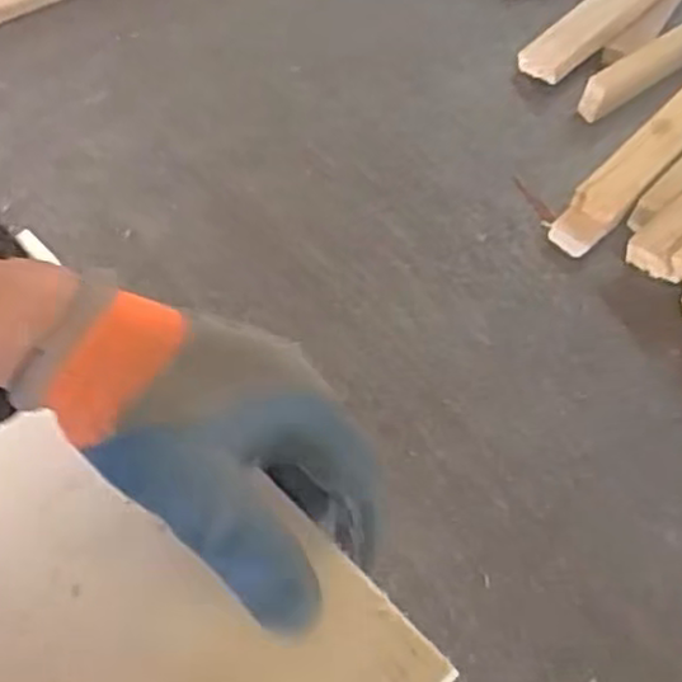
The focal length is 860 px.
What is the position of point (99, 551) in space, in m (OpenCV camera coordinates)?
(-0.109, 0.095, 0.381)

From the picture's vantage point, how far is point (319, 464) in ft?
1.074

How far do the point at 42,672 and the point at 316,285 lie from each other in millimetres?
355

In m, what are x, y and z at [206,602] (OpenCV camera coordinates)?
(-0.055, 0.106, 0.344)

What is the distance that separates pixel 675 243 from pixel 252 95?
35.3 centimetres

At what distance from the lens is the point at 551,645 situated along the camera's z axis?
0.522m

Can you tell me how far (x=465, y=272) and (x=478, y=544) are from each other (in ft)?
0.675

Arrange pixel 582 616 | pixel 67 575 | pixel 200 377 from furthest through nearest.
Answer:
pixel 582 616 > pixel 67 575 > pixel 200 377

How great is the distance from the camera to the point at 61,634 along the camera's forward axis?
36.2cm

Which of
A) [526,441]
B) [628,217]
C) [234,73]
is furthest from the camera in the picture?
[234,73]

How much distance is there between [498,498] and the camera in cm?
56.4

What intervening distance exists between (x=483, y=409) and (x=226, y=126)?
0.311 m

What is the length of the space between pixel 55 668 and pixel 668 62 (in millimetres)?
658

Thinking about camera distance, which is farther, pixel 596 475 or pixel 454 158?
pixel 454 158

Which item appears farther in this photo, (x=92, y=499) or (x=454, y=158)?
(x=454, y=158)

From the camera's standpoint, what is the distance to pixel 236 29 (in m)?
0.775

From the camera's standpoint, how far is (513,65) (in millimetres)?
750

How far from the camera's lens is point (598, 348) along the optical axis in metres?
0.623

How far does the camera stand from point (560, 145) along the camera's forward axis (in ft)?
2.365

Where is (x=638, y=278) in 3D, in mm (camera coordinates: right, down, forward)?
(218, -45, 651)

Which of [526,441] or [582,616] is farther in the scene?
[526,441]

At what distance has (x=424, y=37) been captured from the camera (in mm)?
766

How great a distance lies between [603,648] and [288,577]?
321mm
